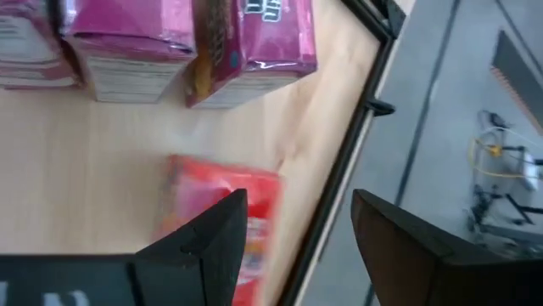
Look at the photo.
Operator: If the pink cereal box @ x=35, y=65 gets towed away from the middle of the image, which side goes last, left or right?
[a] right
[b] left
Robot: a
Operator: Turning the picture 90 degrees anticlockwise into portrait, which half would hold the magenta box @ x=129, y=36, the bottom or top?
[a] bottom
[b] top
Robot: a
Operator: If a hook dragged the pink cereal box @ x=35, y=65 horizontally until it lined up with the picture's centre, would it move right or left?
[a] right
[b] left
Robot: a
